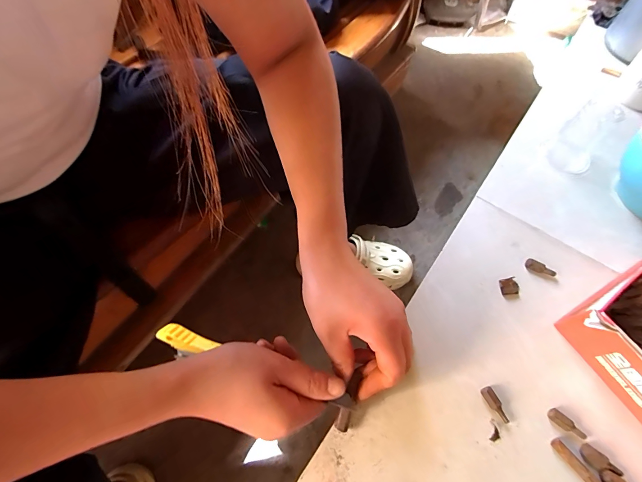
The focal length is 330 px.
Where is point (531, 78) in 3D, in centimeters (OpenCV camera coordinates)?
(77.8, -60.1, 123.0)

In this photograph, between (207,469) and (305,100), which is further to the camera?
(207,469)

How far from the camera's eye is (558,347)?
12.51 inches

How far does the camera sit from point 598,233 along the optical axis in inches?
15.14

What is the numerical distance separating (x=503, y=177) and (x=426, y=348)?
320mm

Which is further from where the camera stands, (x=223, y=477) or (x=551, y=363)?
(x=223, y=477)

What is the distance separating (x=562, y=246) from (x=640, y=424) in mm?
173

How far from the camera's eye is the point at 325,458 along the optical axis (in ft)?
0.869

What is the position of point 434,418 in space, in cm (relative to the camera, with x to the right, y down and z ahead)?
(9.6, 15.0, 28.1)

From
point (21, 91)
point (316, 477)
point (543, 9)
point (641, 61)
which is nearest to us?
point (21, 91)

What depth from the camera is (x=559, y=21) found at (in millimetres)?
1333

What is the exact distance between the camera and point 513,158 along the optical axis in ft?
1.603

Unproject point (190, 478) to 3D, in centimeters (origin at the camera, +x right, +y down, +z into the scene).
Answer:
(-23.7, 43.2, 60.5)

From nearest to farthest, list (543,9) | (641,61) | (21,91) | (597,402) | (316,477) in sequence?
(21,91) < (316,477) < (597,402) < (641,61) < (543,9)

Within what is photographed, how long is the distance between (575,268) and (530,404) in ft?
0.516

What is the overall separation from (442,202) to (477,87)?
0.551 m

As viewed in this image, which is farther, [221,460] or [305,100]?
[221,460]

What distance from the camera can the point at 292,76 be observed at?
12.60 inches

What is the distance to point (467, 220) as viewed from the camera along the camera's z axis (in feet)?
1.274

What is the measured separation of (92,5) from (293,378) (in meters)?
0.287

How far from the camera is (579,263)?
35.7 cm

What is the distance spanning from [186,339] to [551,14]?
1.799 meters

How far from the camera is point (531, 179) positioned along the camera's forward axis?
46.0 centimetres
